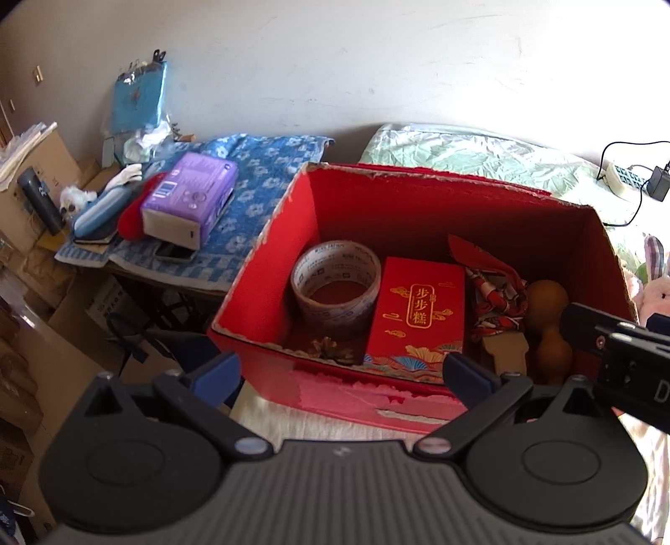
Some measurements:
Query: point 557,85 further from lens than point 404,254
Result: yes
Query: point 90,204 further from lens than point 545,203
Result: yes
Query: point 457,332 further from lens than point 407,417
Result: yes
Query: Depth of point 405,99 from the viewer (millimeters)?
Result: 560 millimeters
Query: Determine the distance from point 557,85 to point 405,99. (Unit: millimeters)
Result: 327 millimeters
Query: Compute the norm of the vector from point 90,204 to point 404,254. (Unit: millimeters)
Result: 616 millimeters
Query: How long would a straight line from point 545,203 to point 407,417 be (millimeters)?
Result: 219 millimeters
